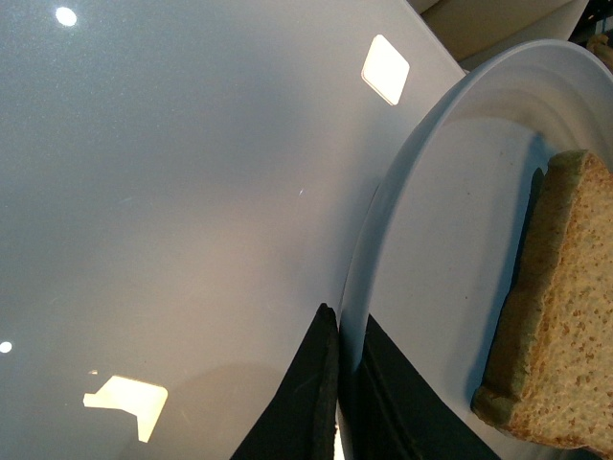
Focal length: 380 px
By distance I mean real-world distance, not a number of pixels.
1. How far from pixel (16, 73) is pixel (75, 313)?
Pixel (75, 313) and pixel (16, 73) sit about 19.5 centimeters from each other.
2. How far from pixel (397, 362) is pixel (161, 90)?
Pixel (161, 90) and pixel (397, 362) sit about 36.0 centimeters from each other.
3. How far from pixel (332, 140) is pixel (137, 253)?
Pixel (137, 253) and pixel (332, 140) sit about 26.0 centimeters from each other.
4. If I'm looking through this camera, how far away is pixel (397, 362)?
The camera is separated from pixel (397, 362) by 7.6 centimeters.
5. How far into the scene is pixel (332, 140), counting from the camera?
Pixel (332, 140) is at a depth of 46.7 centimeters.
6. Does pixel (16, 73) or pixel (161, 90) sit farther from the camera?
Between pixel (16, 73) and pixel (161, 90), the one lying at greater depth is pixel (161, 90).
7. is pixel (75, 313) nearer to camera compared to pixel (305, 269)
Reply YES or NO.
YES.
